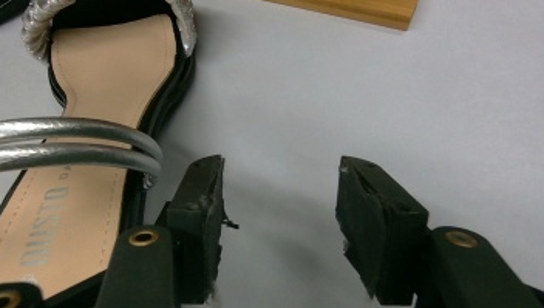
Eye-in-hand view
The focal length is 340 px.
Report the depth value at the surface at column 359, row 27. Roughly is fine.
I'd say 19 cm.

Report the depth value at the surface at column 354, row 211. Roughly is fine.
I'd say 9 cm.

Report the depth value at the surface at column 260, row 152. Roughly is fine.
I'd say 16 cm.

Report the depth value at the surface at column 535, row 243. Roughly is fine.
I'd say 13 cm.

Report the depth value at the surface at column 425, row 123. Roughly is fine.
I'd say 16 cm.

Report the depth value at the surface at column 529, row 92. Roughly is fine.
I'd say 16 cm.

